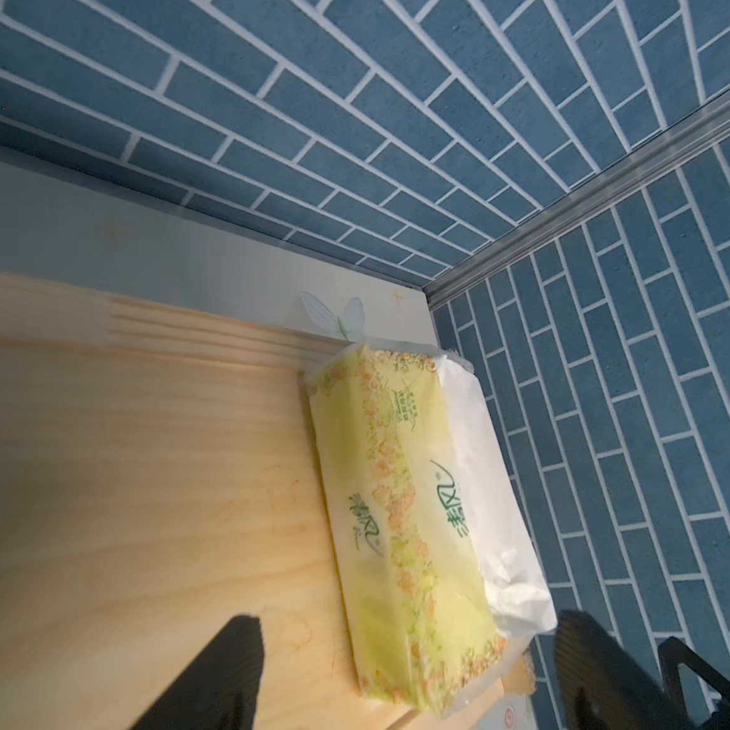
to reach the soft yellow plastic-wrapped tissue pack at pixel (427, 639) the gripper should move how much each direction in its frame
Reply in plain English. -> 0.7 cm to the right, 5.1 cm down and 2.9 cm forward to reach the soft yellow plastic-wrapped tissue pack at pixel (427, 639).
